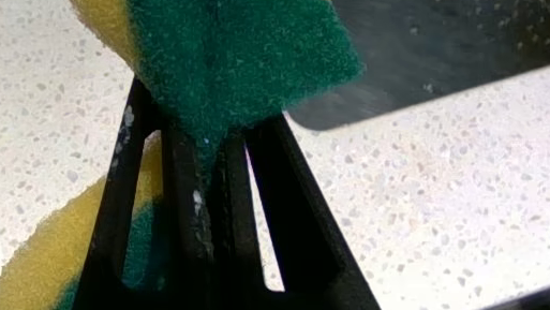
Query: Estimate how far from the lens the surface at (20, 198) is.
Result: approx. 12.2 inches
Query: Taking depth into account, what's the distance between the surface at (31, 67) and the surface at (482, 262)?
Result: approx. 9.0 inches
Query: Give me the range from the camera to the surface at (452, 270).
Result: approx. 13.0 inches
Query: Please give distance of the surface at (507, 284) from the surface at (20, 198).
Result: approx. 8.6 inches
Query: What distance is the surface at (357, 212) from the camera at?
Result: approx. 13.1 inches
